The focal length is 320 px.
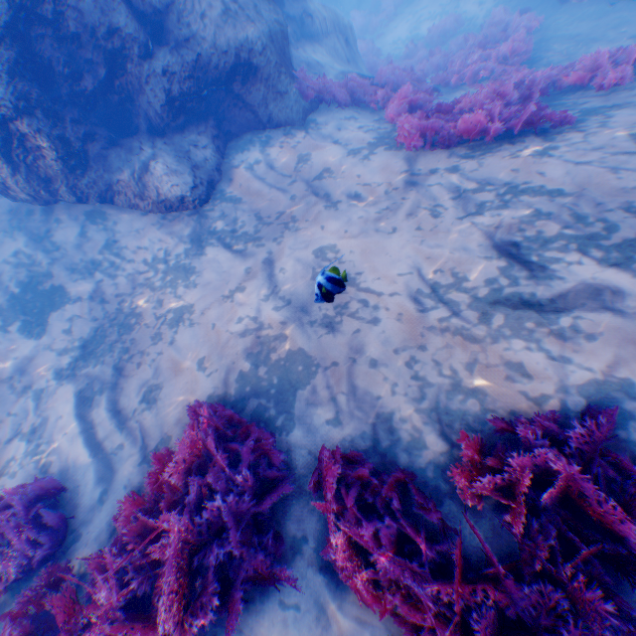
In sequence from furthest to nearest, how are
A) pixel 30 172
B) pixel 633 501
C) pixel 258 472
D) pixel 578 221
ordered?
pixel 30 172, pixel 578 221, pixel 258 472, pixel 633 501

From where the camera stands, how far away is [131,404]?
14.4 feet

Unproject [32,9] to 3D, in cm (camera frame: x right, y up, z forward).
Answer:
(-443, 478, 493)

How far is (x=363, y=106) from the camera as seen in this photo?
8188mm

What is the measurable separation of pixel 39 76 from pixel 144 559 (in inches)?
291

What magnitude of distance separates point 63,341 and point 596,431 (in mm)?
7289

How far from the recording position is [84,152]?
610 centimetres

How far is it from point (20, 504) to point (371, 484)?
3.79 m

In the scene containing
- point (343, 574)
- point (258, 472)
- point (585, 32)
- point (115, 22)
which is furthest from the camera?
point (585, 32)

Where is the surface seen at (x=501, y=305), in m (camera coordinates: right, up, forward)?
(1.95, 0.13, 3.38)

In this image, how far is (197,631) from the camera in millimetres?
2238

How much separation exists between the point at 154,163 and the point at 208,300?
346cm

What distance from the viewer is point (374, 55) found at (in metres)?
14.2

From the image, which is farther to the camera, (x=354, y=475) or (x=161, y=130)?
(x=161, y=130)

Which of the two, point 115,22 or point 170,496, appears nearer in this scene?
point 170,496

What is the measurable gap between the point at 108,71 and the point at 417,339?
7161 mm

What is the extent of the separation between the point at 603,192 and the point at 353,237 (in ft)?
10.0

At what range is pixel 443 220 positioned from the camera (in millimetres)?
4375

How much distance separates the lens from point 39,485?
3.69 meters

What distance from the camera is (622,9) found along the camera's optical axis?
8.62 metres

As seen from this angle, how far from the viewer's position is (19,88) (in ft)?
16.8

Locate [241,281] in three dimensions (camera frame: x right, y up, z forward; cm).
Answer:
(-122, 58, 511)
